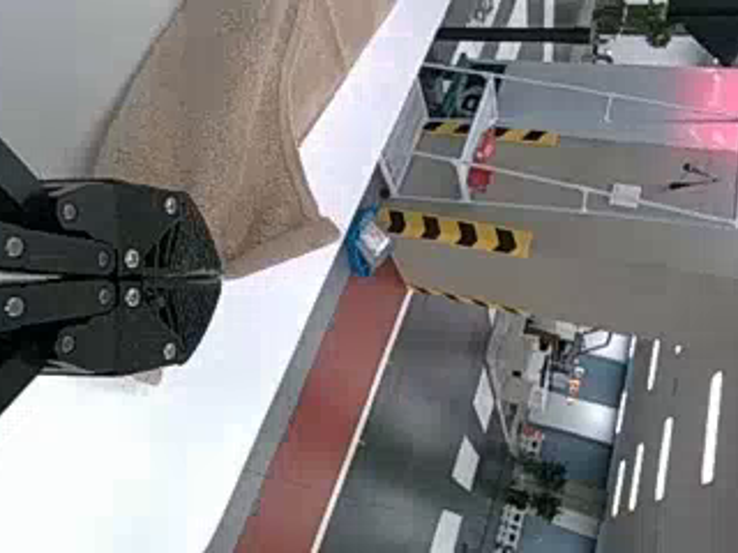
- pixel (695, 226) depth estimate: 2.07 m
- pixel (416, 160) distance from lens: 2.70 m
- pixel (679, 203) observed depth: 2.15 m
